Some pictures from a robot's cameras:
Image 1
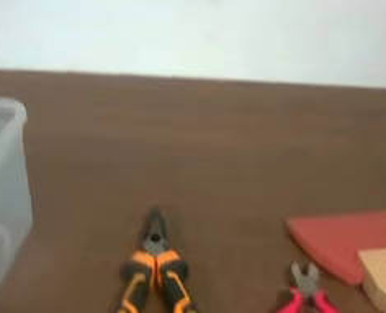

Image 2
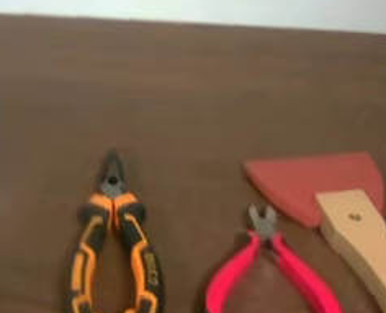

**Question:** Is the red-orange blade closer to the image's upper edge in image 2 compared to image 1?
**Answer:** yes

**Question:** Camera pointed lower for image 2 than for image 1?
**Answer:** yes

